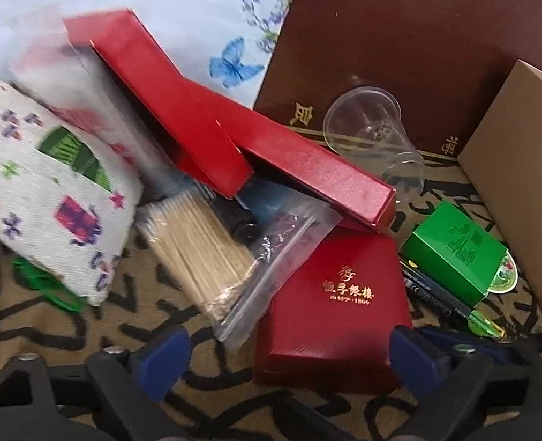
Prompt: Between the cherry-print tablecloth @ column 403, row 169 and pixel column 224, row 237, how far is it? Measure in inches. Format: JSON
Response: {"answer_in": null}

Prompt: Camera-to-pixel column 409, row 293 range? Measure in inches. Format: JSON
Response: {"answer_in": 9.2}

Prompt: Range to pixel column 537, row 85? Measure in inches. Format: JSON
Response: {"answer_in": 10.0}

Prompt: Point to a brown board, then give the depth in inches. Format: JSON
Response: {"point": [455, 31], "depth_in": 10.6}

